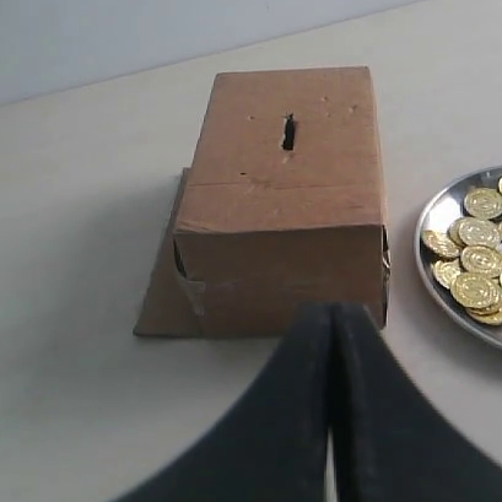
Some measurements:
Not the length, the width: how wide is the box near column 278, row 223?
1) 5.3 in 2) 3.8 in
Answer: 1
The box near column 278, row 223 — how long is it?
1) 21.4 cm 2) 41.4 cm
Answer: 1
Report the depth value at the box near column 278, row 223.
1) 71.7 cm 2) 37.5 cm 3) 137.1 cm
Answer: 2
